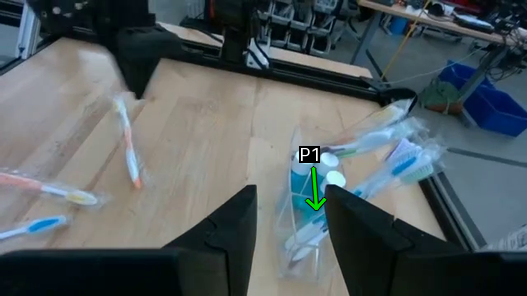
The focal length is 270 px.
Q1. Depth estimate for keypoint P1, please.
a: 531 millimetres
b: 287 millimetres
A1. b

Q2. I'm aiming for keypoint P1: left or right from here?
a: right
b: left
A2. a

